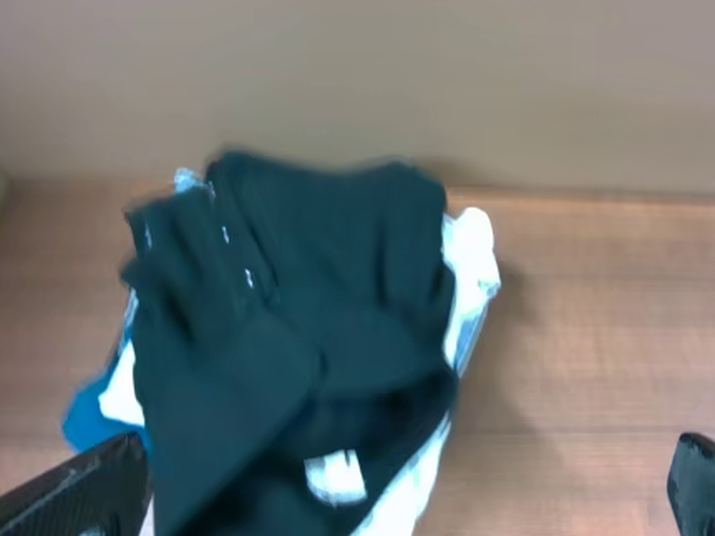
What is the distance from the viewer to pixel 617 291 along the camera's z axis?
1.526 ft

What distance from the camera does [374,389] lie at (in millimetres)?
289

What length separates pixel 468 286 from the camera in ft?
1.233

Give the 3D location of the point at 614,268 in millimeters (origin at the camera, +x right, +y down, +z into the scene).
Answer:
(238, 0, 477)

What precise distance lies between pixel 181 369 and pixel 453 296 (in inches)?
6.59

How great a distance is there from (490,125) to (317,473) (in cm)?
30.7

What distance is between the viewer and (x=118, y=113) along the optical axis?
50.1 centimetres

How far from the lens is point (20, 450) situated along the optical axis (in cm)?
47.8

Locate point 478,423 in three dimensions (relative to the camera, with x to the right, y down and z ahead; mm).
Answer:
(99, 127, 428)

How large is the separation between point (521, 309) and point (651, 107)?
19.7cm

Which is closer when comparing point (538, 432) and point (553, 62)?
point (553, 62)

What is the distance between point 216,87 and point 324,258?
0.206m

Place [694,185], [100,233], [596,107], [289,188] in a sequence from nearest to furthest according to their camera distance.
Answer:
[289,188], [596,107], [694,185], [100,233]

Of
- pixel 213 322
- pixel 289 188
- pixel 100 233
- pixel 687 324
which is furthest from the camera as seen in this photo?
pixel 100 233

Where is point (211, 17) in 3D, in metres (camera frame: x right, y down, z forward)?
(-0.101, -0.176, 0.388)

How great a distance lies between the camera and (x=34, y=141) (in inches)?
22.08

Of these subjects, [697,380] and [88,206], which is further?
[88,206]

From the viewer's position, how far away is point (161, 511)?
0.875ft

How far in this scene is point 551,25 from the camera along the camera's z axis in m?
0.349

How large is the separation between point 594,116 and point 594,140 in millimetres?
30

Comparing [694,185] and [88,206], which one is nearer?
[694,185]

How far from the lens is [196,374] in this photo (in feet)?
1.002

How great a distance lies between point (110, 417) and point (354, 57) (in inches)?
11.73
